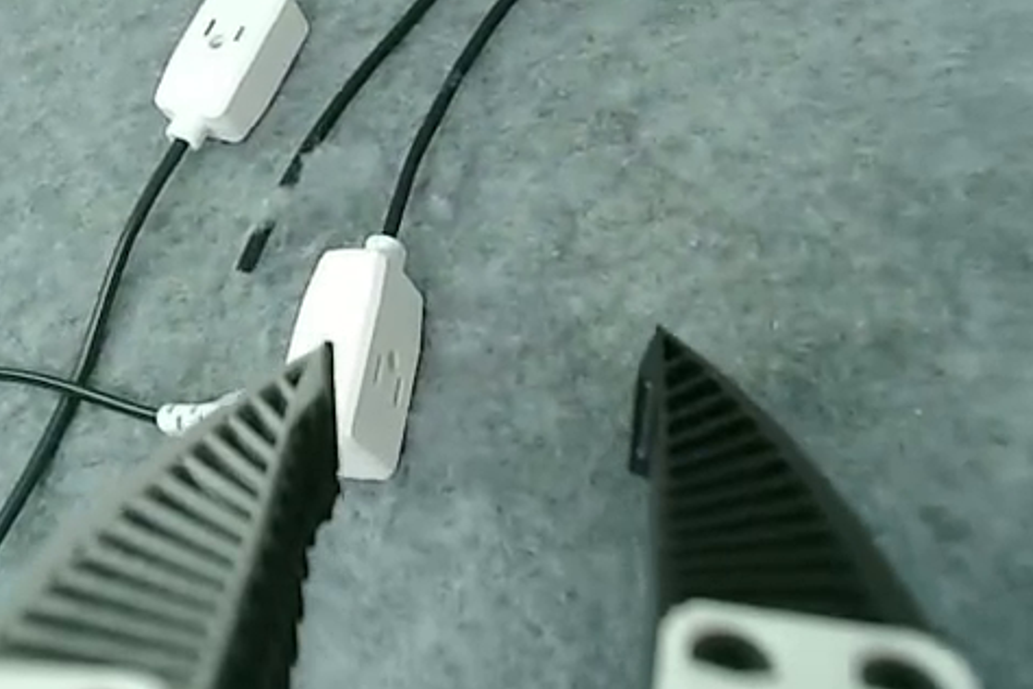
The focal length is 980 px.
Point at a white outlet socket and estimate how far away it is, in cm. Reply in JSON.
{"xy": [360, 354], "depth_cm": 22.0}
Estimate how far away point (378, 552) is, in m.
0.22
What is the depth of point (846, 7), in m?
0.27
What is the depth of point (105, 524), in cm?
9.2
